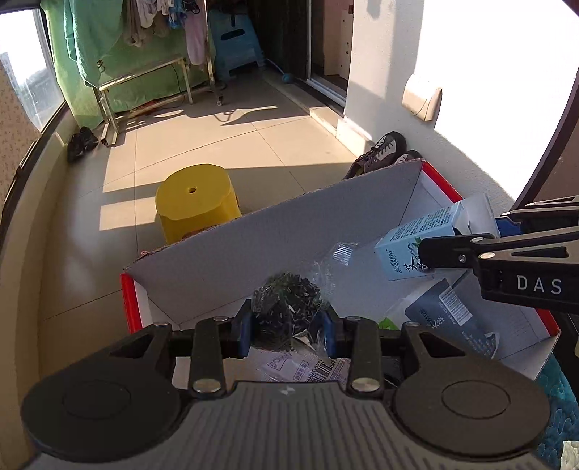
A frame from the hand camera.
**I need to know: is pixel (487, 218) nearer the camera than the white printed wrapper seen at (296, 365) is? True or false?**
true

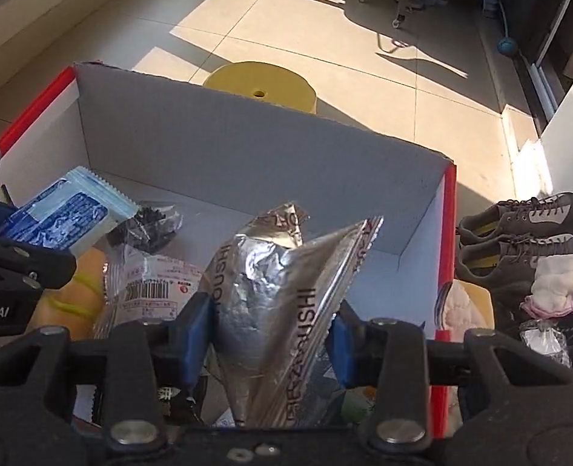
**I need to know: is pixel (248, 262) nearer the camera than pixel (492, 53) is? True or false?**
true

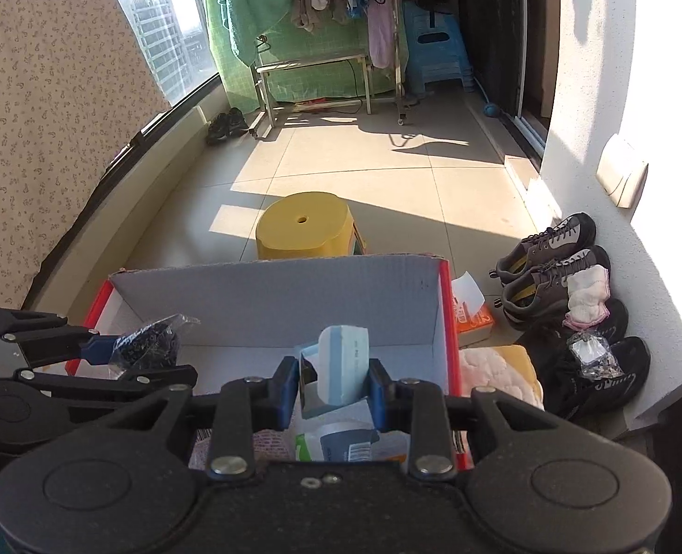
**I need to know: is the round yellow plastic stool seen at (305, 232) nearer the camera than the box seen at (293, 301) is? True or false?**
false

